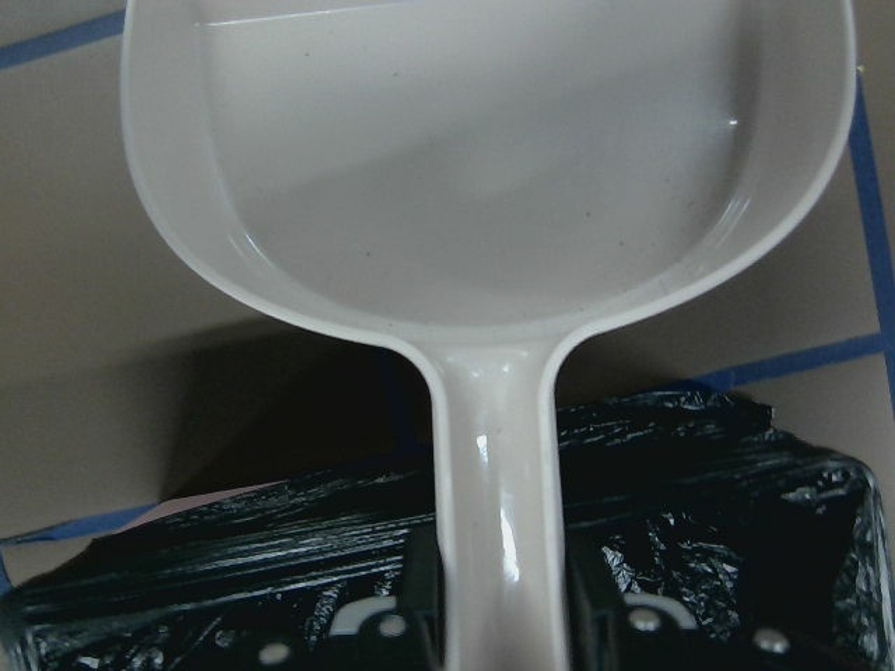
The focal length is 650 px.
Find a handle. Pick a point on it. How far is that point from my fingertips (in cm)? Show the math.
Where the fingertips would meet: pixel (498, 569), depth ≈ 16.0 cm
Handle: pixel (498, 502), depth ≈ 15.0 cm
Forward = object depth - fingertip depth = 15.0 - 16.0 = -1.0 cm
Right of the fingertips ≈ -0.1 cm
Down from the fingertips ≈ -1.9 cm
Distance = √(forward² + right² + down²) = √((-1.0)² + (-0.1)² + (-1.9)²) = 2.1 cm
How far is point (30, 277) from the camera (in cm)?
31.8
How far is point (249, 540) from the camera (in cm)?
24.6
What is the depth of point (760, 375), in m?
0.30
